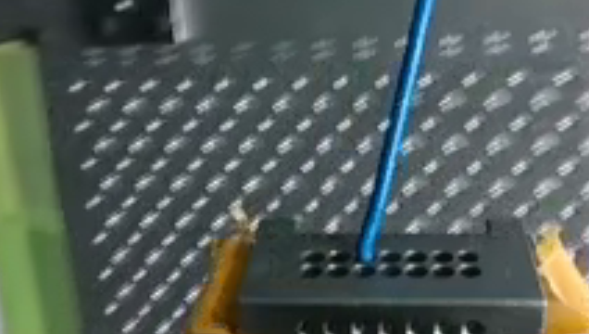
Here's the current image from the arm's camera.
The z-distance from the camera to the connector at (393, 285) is 11.0 centimetres.
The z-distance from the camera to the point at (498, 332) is 10.6 centimetres.
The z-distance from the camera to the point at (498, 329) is 10.6 centimetres.
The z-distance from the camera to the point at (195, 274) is 43.7 centimetres.
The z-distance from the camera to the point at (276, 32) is 38.7 centimetres.
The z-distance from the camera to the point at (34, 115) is 44.6 centimetres.
